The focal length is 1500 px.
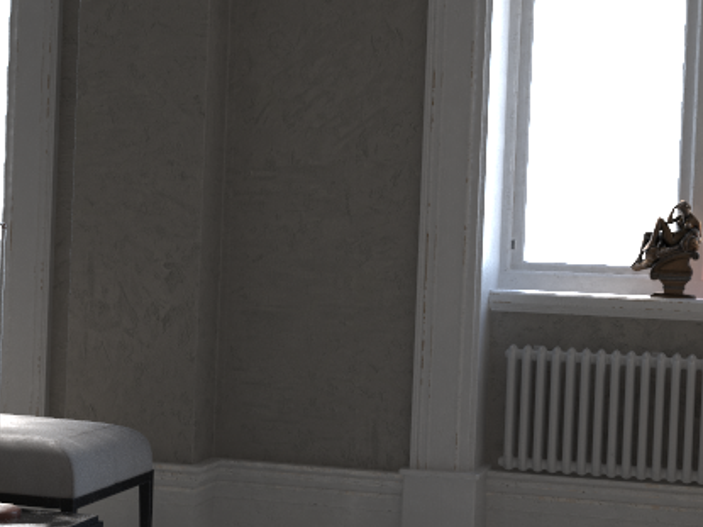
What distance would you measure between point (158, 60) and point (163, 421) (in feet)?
3.95

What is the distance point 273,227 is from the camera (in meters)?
5.11

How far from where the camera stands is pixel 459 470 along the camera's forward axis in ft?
16.2

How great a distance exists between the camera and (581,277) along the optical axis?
522 centimetres

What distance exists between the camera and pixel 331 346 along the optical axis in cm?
507

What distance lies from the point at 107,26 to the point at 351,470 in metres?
1.70

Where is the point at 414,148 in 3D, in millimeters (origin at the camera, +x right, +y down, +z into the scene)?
(208, -383, 4989)

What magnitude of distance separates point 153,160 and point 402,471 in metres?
1.32

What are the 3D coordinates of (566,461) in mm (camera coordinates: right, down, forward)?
(714, 658, 4976)

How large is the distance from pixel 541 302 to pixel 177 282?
4.01 feet

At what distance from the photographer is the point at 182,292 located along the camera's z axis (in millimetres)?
4987

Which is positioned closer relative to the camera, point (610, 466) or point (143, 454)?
point (143, 454)

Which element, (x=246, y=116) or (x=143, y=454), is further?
(x=246, y=116)

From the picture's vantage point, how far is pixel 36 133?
530 cm

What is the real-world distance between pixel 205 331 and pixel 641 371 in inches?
57.2

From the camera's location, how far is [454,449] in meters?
4.93

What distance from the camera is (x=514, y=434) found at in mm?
5097

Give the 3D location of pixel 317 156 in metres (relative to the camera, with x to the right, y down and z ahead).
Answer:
(-0.11, -0.36, 5.07)

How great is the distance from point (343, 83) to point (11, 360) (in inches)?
60.6

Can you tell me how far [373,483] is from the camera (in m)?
4.98
